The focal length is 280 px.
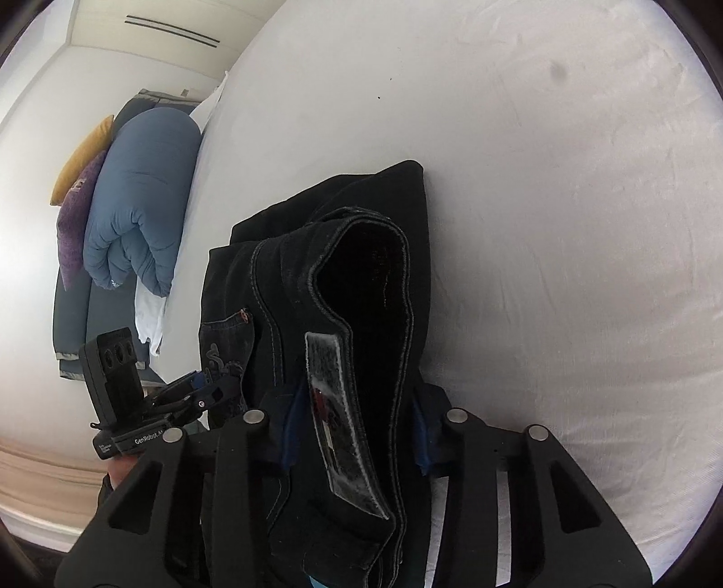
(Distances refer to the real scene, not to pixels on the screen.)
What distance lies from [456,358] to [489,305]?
0.083 feet

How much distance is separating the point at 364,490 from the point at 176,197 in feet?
3.460

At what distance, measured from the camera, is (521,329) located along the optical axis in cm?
9.3

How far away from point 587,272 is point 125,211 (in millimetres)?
1075

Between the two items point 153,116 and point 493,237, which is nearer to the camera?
point 493,237

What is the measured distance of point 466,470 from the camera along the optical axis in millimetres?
57

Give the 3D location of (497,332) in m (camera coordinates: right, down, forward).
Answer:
(0.053, 0.014, 0.099)

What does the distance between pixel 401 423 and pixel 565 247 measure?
88 millimetres

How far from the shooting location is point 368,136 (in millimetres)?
164

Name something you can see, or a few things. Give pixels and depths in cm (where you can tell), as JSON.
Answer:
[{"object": "blue duvet", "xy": [139, 203], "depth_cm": 69.4}, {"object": "waistband", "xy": [361, 281]}]

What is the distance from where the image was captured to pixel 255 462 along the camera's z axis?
0.062m

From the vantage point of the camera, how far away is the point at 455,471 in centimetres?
6.2

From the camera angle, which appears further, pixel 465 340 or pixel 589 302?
pixel 465 340

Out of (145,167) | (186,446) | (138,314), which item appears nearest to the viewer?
(186,446)

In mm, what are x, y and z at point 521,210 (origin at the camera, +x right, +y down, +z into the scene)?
(64, -34, 96)

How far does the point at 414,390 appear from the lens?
0.097 metres

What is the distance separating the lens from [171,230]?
79.9 cm

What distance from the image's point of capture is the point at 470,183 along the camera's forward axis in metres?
0.113
